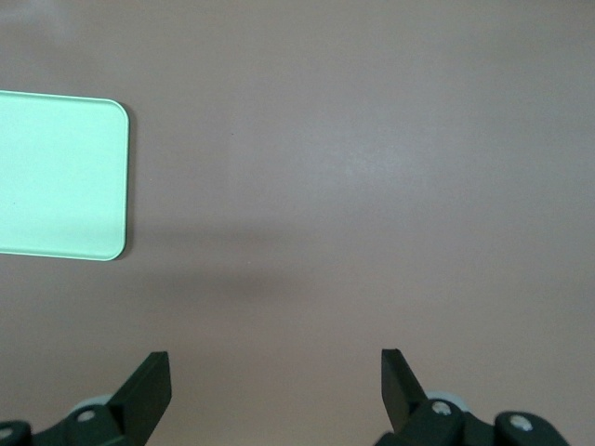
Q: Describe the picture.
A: A light green tray with rounded corners lies at the left on a plain greyish-brown surface, with two black gripper fingers spread apart at the bottom.
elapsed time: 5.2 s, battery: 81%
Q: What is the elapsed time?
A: 5.2 s
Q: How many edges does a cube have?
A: 12 edges
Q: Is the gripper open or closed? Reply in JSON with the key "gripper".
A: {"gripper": "open"}
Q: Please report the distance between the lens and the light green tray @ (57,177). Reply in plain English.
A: The photo places the light green tray @ (57,177) at a depth of 23.4 inches.
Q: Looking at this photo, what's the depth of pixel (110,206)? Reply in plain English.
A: Pixel (110,206) lies at roughly 23.6 inches from the camera.
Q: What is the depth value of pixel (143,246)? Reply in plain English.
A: The photo places pixel (143,246) at a depth of 24.0 inches.
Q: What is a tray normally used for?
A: Holding or carrying items
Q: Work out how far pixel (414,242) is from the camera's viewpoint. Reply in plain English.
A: The estimated depth of pixel (414,242) from the camera is 23.9 inches.
